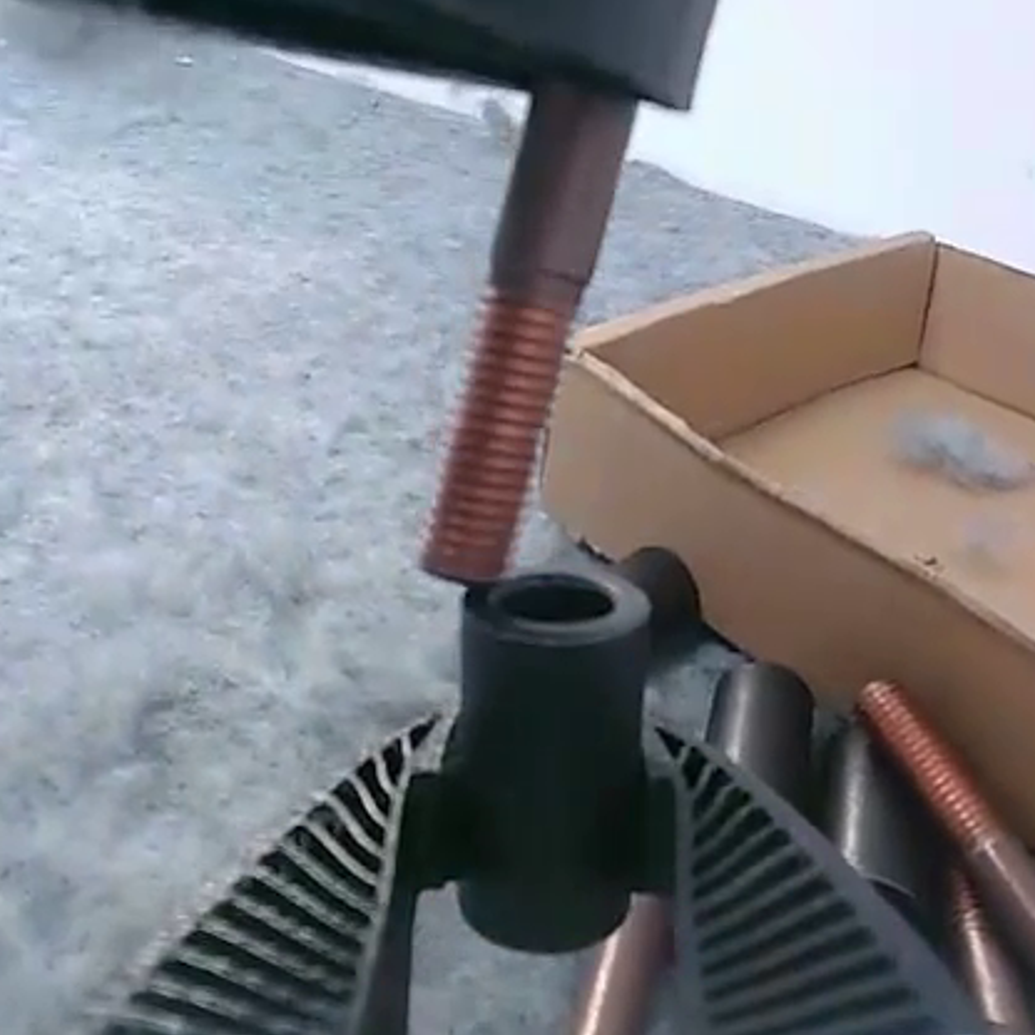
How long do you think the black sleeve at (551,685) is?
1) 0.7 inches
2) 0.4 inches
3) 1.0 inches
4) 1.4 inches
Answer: 4
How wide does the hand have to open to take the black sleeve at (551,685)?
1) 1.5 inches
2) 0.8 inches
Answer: 2
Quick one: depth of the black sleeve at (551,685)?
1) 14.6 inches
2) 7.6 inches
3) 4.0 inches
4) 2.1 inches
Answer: 3
